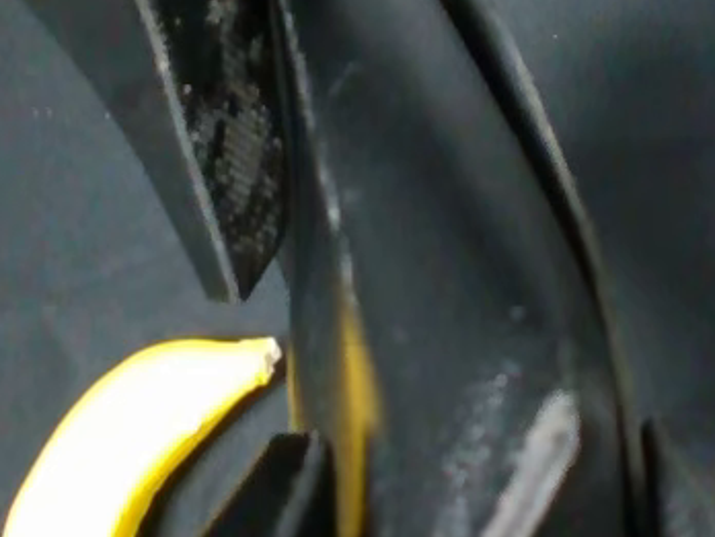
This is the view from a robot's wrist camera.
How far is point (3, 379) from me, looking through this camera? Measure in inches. Looks like 15.4 inches.
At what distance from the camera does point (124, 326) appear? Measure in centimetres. Its depth is about 39.4 centimetres.
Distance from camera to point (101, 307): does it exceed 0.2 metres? Yes
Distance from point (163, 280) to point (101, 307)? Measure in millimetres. Roughly 20 millimetres in a straight line.
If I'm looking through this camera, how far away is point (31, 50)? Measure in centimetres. I'd estimate 44.3 centimetres.
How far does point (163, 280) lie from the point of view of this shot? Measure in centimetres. 40.0 centimetres, roughly.
